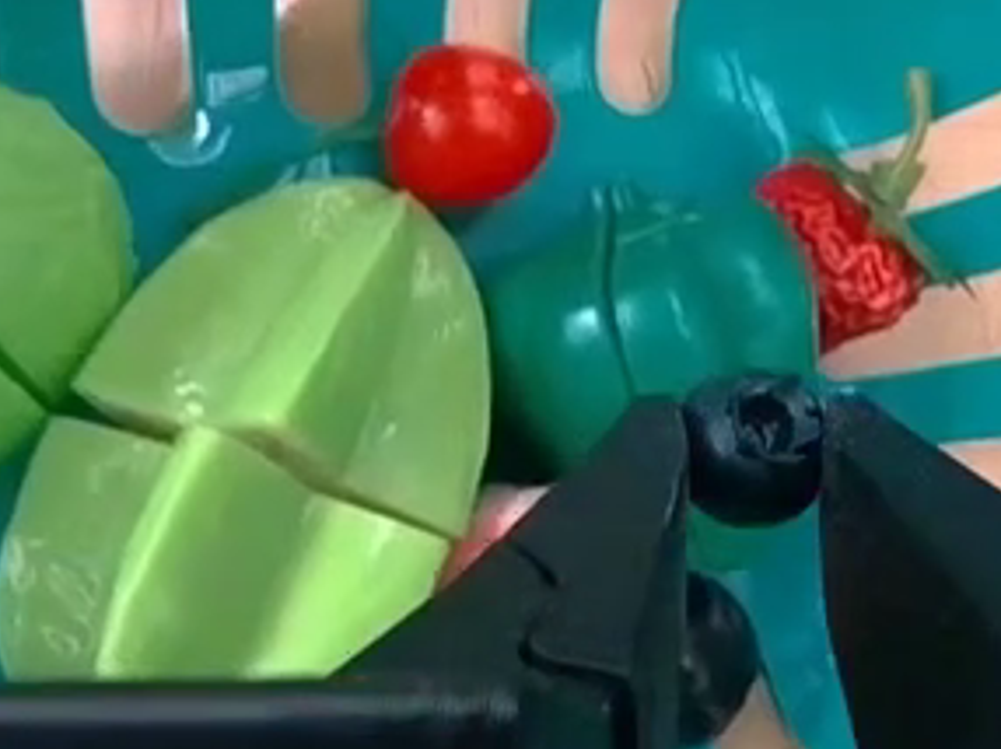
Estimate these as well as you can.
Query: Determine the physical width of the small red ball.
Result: 25 millimetres.
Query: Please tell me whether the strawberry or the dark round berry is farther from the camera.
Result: The strawberry.
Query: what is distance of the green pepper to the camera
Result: 149 millimetres.
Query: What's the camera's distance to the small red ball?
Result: 166 millimetres.
